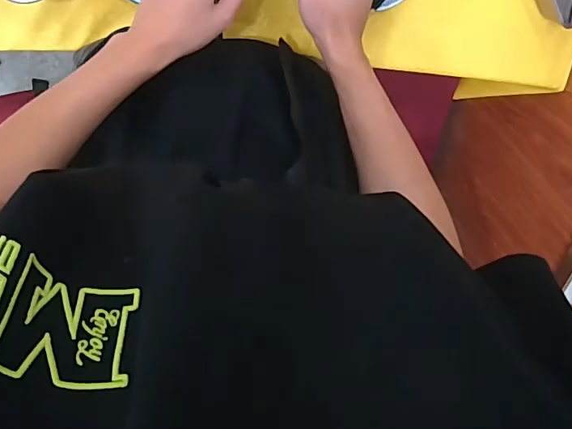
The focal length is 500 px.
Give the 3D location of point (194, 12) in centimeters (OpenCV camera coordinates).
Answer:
(-8.3, -18.4, 42.3)

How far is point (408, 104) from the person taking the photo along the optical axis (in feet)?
3.238

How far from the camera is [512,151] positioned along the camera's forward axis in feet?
3.344

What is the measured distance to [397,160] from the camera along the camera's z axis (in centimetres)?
47.9

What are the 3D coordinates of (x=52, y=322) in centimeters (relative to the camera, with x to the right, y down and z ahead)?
(-11.2, 5.6, 21.9)

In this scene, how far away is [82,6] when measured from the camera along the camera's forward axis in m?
0.582

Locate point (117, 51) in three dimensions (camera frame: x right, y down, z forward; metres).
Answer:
(-0.148, -0.141, 0.400)

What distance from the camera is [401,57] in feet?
2.378

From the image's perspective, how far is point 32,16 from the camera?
1.894 feet

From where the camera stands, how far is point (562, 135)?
0.857 m

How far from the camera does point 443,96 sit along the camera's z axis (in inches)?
43.95

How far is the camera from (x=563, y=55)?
796 mm
